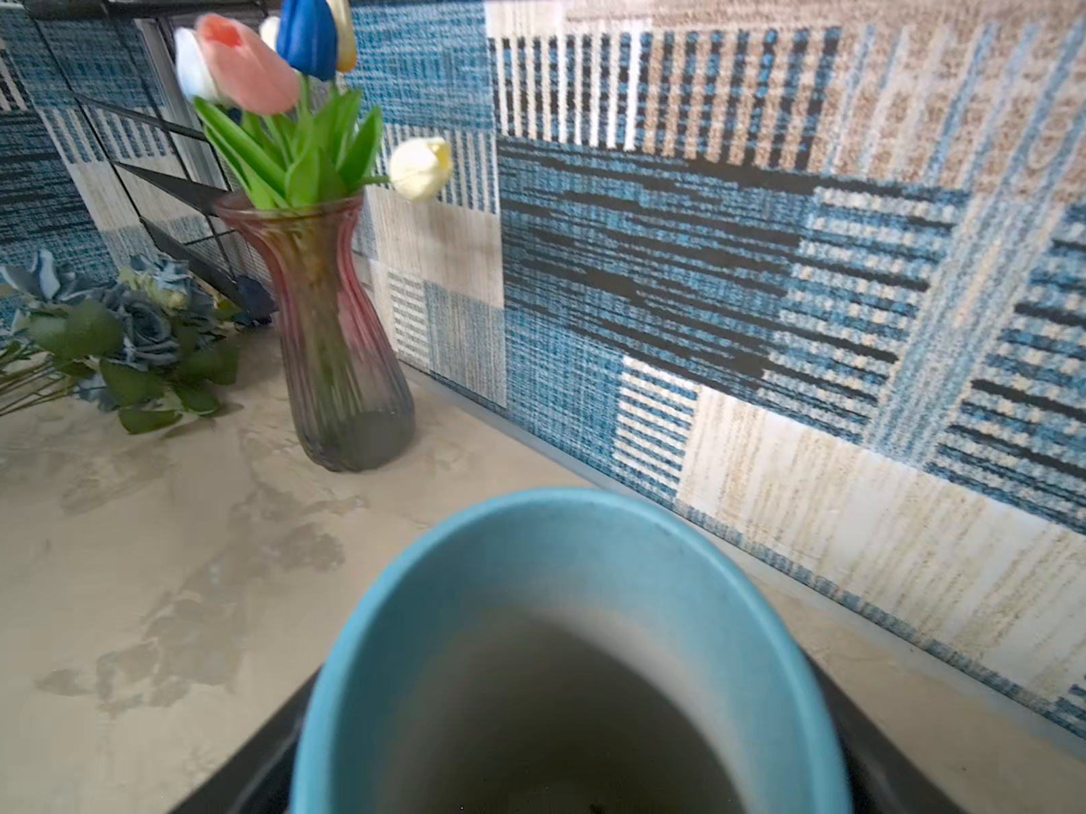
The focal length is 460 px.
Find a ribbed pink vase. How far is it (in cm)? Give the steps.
Pixel: (349, 394)
Opposite edges: (292, 210), (383, 462)
Apparent span = sqrt((383 - 292)^2 + (462 - 210)^2) = 268 px
Physical span ≈ 20.5 cm
Distance from the camera = focal length * physical span / apparent span = 460 * 20.5 / 268 = 35.2 cm
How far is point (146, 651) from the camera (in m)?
0.29
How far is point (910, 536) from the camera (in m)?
0.30
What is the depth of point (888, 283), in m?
0.25
